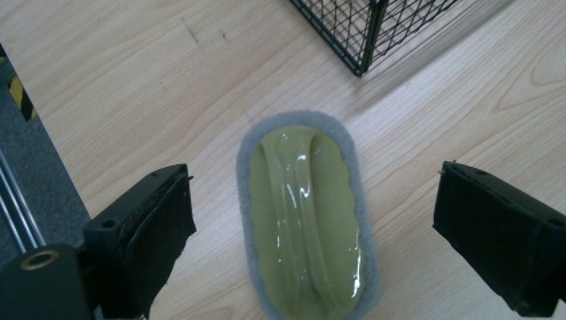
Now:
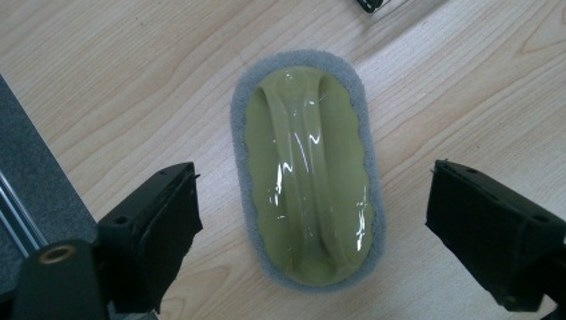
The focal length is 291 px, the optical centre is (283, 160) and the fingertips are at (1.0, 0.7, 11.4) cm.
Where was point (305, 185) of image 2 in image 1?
[297, 232]
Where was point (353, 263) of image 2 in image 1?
[344, 306]
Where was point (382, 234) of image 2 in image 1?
[374, 278]
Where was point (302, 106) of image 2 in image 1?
[294, 161]
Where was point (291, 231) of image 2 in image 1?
[286, 275]
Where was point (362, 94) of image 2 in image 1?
[352, 148]
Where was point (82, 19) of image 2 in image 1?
[116, 84]
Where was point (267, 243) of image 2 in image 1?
[267, 285]
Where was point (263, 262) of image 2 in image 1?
[263, 303]
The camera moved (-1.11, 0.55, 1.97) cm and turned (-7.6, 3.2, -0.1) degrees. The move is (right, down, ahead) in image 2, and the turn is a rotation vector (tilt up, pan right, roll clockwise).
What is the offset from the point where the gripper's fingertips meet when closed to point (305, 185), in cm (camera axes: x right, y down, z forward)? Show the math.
Same point in image 1: (297, 232)
Lens distortion: small
Corrected for the turn = (297, 232) rotated by (7.6, -3.2, 0.1) degrees = (280, 192)
Disparity in x = 280 - 305 = -25 px
Pixels from centre = 280 - 283 = -3 px
Depth = (focal length × move right - pixels from centre × move ahead) / disparity = (291 × (-1.11) - (-3) × 1.97) / (-25) = (-323.01 - (-5.91)) / (-25) = -317.1 / (-25) = 12.7 cm
Right of the camera = (x - centre x) × depth / focal length = (305 - 283) × 12.7 / 291 = 1.0 cm
Down from the camera = (y - centre y) × depth / focal length = (185 - 160) × 12.7 / 291 = 1.1 cm
Offset = (right, down, depth) - fingertips = (1.0, 1.1, 12.7) - (1.0, 0.7, 11.4) = (0.0, 0.4, 1.3) cm
If I closed now, would that point be between the fingertips? maybe
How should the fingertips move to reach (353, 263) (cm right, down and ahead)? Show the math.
Same point in image 1: (344, 306)
Lens distortion: small
Corrected for the turn = (344, 306) rotated by (7.6, -3.2, 0.1) degrees = (324, 259)
Disparity in x = 324 - 353 = -29 px
Pixels from centre = 324 - 283 = 41 px
Depth = (focal length × move right - pixels from centre × move ahead) / disparity = (291 × (-1.11) - 41 × 1.97) / (-29) = (-323.01 - 80.77) / (-29) = -403.78 / (-29) = 13.9 cm
Right of the camera = (x - centre x) × depth / focal length = (353 - 283) × 13.9 / 291 = 3.3 cm
Down from the camera = (y - centre y) × depth / focal length = (263 - 160) × 13.9 / 291 = 4.9 cm
Offset = (right, down, depth) - fingertips = (3.3, 4.9, 13.9) - (1.0, 0.7, 11.4) = (2.3, 4.2, 2.5) cm
If I closed now, would that point be between the fingertips? no
